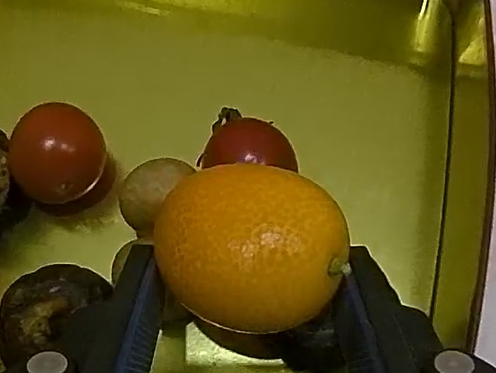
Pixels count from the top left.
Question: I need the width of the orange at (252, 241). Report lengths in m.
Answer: 0.039 meters.

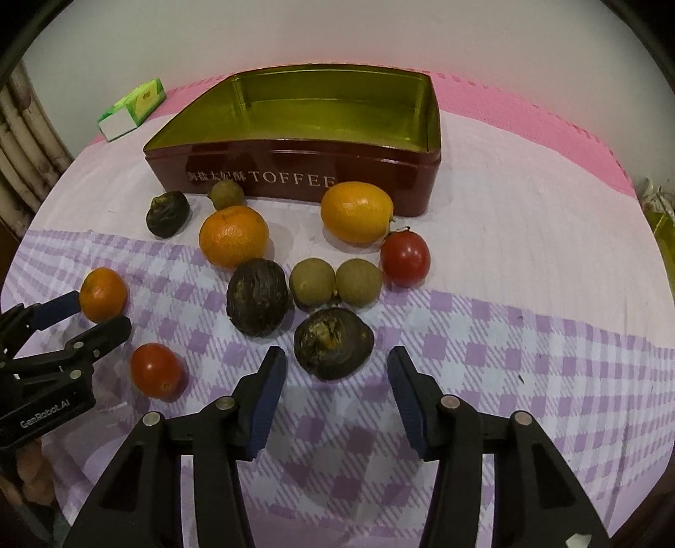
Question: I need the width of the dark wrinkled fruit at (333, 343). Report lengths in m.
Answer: 0.034 meters.

